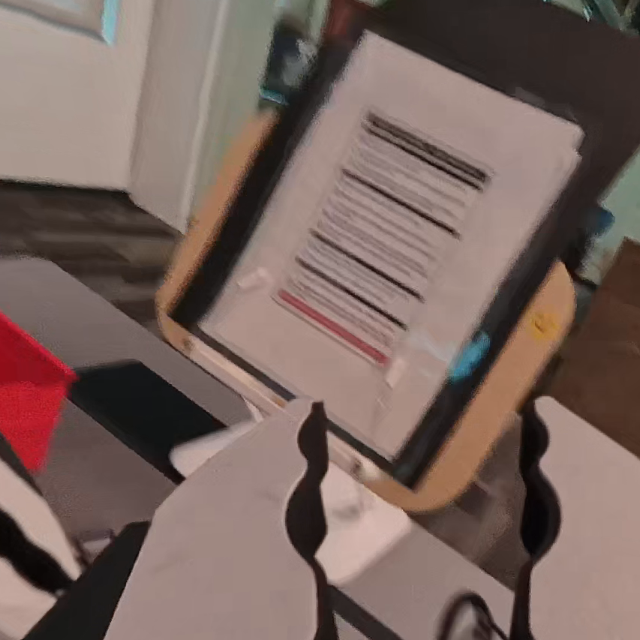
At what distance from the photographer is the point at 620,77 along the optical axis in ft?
1.687

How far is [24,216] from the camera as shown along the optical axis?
10.428ft

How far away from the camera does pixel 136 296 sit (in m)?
2.747

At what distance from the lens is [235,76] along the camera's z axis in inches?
148.25

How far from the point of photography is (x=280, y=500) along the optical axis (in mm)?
95

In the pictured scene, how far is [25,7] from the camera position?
3.252m

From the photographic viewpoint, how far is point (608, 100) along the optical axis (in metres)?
0.501

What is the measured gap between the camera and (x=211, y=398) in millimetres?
769

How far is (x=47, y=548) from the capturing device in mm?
252
